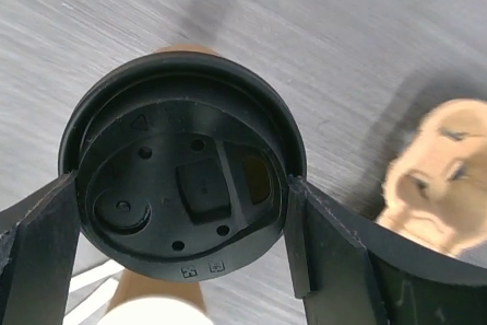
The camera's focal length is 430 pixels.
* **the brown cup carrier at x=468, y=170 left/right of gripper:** right
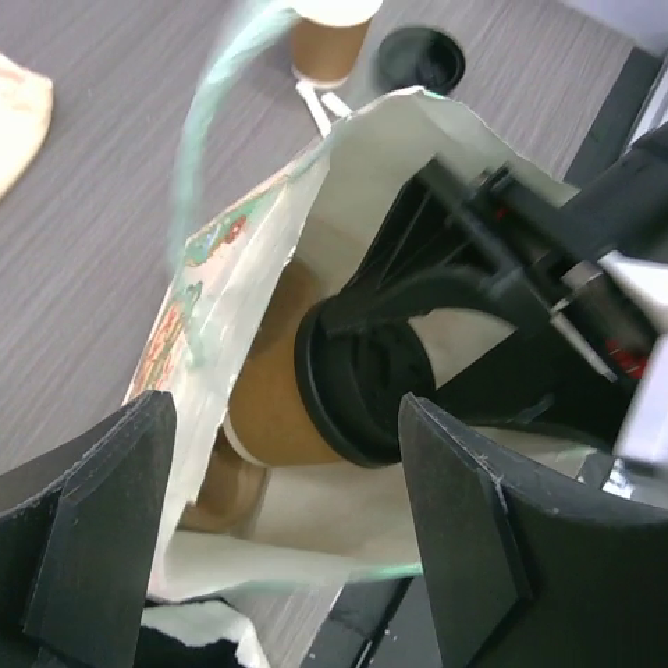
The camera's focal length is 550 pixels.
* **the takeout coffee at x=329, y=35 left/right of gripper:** right
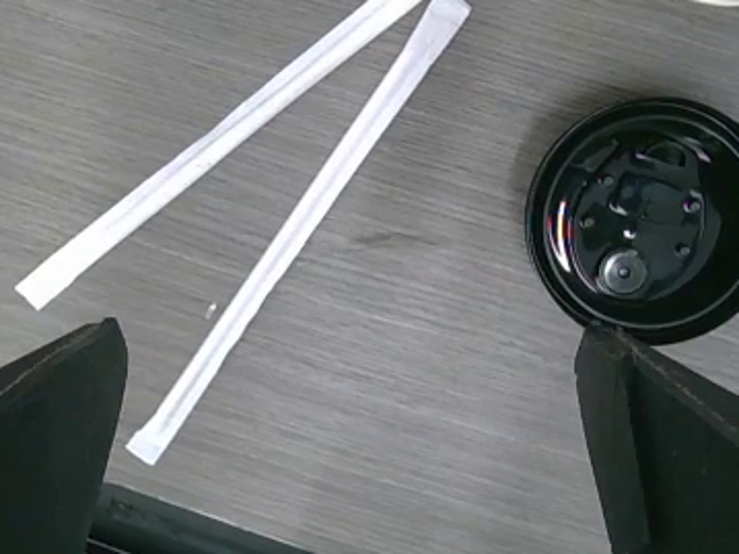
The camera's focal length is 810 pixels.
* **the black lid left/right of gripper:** right
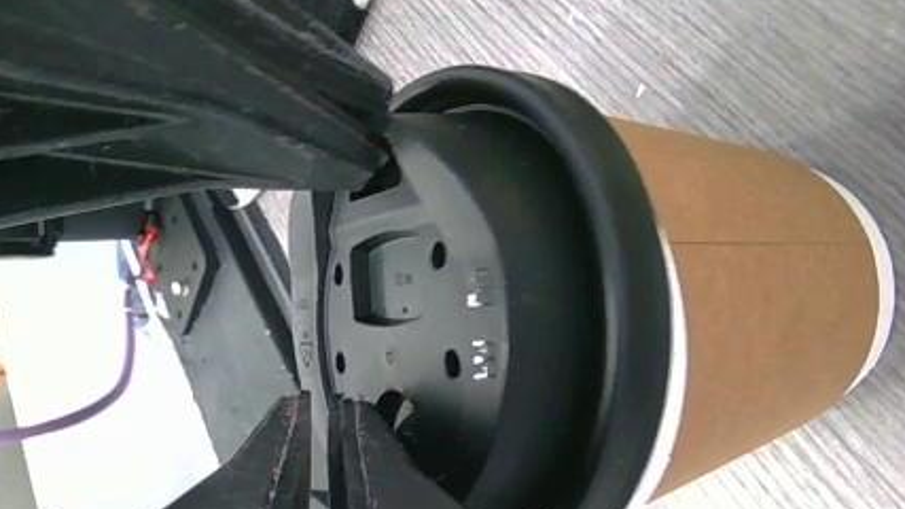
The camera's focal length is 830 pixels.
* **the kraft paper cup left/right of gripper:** right
